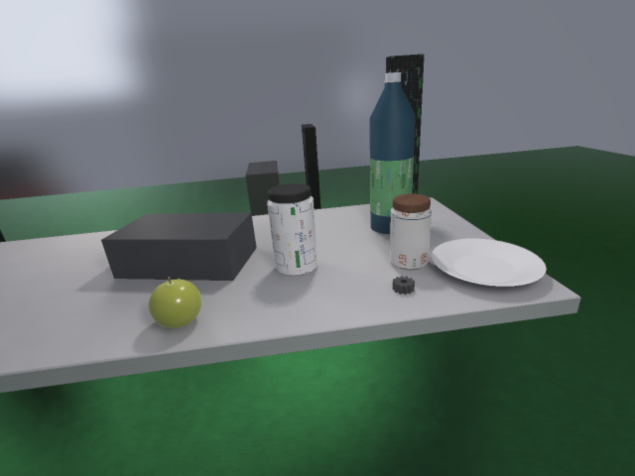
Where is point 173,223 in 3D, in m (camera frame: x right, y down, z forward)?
(-0.272, -0.027, 0.664)

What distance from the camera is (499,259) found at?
60.6 cm

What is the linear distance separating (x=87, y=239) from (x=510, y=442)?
1.403m

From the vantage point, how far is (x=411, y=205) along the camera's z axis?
1.810ft

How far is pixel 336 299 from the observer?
20.95 inches

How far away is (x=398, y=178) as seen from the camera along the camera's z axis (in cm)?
69.8

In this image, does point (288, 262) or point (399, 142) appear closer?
point (288, 262)

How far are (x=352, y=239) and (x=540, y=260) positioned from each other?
1.089ft

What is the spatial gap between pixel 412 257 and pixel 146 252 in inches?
17.85

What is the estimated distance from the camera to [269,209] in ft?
1.884

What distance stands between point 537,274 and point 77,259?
85.4 centimetres

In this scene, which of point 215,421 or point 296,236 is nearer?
point 296,236

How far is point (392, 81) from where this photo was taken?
0.655 metres

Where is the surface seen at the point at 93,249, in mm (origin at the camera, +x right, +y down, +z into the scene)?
(-494, 25, 779)

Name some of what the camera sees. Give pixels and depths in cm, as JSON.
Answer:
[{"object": "plate", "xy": [488, 262], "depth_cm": 59.9}, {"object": "bottle", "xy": [390, 152], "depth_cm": 67.8}, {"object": "box", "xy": [182, 246], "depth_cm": 59.3}, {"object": "jar", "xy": [410, 231], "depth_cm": 56.6}]

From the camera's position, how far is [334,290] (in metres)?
0.558

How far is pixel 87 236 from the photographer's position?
85.6 cm

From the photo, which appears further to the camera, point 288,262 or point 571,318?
point 571,318
